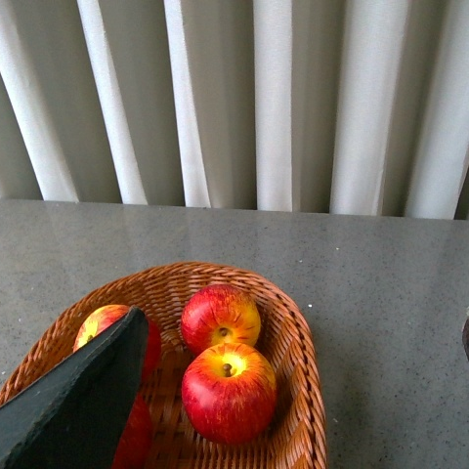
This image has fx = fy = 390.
Q: Is the apple @ (229, 383) on the gripper's right or left side?
A: left
Q: Quick check: fingertips to the apple @ (229, 383), along the approach axis, how far?
A: approximately 0.109 m
Q: From the wrist camera's point of view, how high or low is the apple @ (229, 383) relative to the gripper's aim?
A: 0.155 m down
